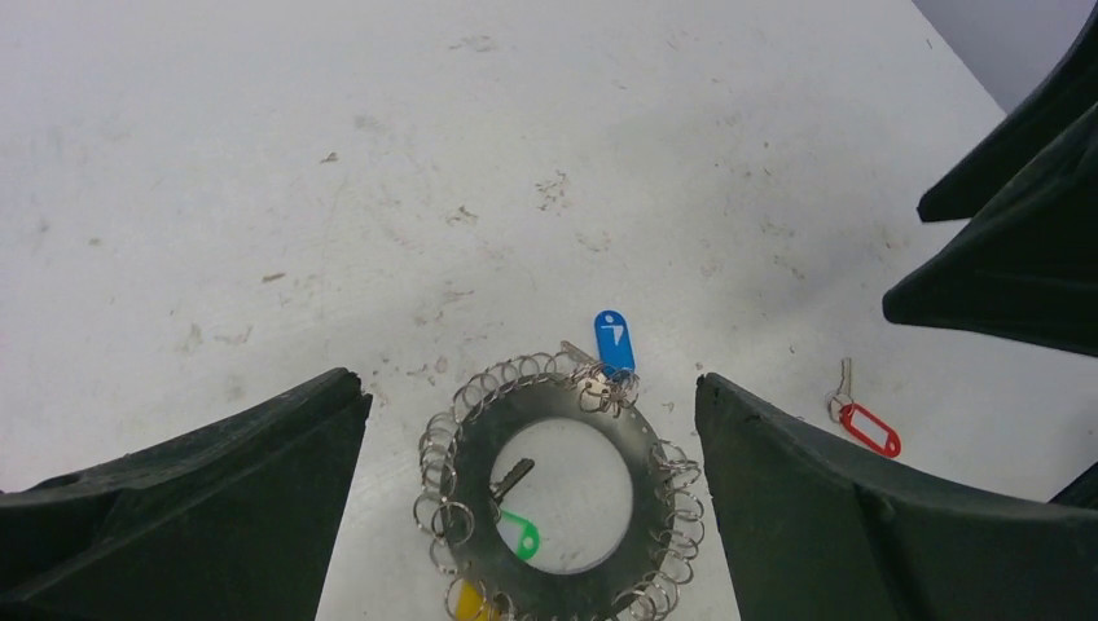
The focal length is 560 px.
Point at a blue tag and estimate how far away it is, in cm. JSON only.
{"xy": [611, 330], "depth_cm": 36.8}
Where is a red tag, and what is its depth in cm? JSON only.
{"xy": [866, 427], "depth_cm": 38.7}
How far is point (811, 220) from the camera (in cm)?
45.2
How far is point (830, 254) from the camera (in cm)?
44.3
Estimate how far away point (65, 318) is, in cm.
29.7
